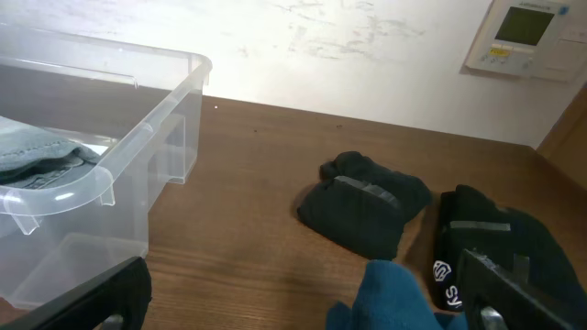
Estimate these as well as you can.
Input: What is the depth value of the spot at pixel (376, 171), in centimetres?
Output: 40.0 cm.
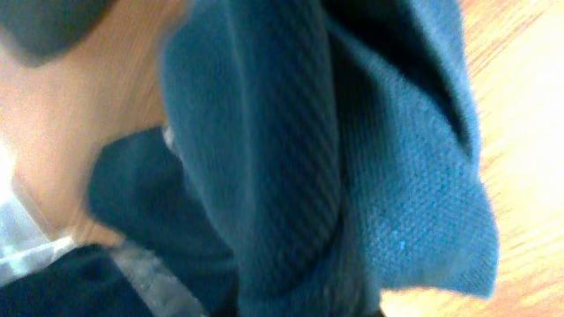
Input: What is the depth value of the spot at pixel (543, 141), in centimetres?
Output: 9.3 cm.
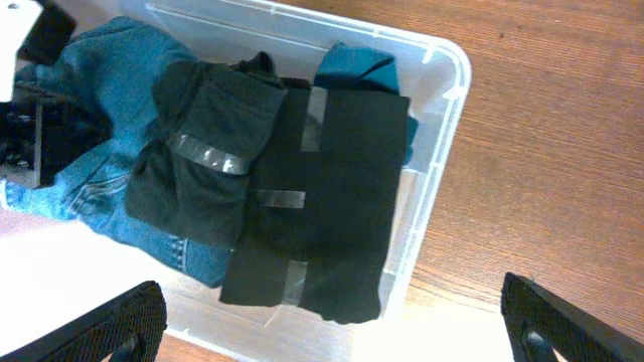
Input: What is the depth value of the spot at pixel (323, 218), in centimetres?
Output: 23.9 cm.
